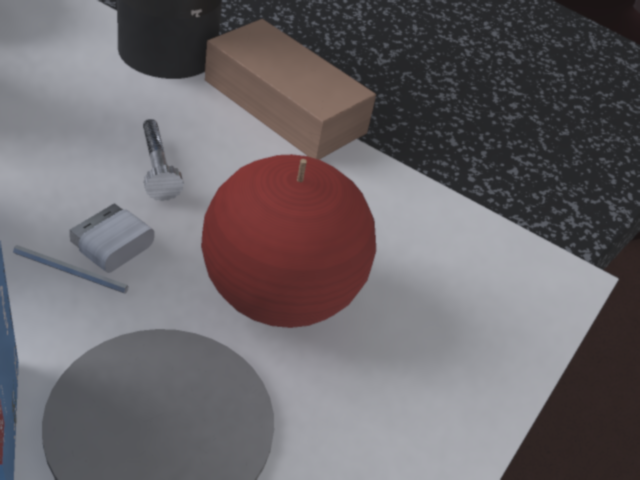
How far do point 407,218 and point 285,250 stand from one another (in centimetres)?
12.8

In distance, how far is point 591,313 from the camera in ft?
1.395

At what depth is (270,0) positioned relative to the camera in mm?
592

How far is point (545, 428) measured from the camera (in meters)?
1.410

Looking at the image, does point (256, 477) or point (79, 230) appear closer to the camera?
point (256, 477)

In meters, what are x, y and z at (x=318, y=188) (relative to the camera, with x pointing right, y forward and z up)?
(-0.001, 0.354, 0.021)

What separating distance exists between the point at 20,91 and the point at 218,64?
110mm

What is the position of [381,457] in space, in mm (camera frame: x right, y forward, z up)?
(25, 350, -87)

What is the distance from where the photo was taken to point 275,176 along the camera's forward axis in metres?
0.356

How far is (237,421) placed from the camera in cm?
34.7

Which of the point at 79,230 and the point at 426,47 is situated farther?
the point at 426,47

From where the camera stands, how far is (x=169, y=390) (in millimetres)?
352

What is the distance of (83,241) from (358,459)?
0.515 feet

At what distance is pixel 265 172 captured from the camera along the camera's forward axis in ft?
1.175

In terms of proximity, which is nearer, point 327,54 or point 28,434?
point 28,434

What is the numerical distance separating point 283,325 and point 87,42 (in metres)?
0.251

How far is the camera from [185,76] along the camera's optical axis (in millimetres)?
511
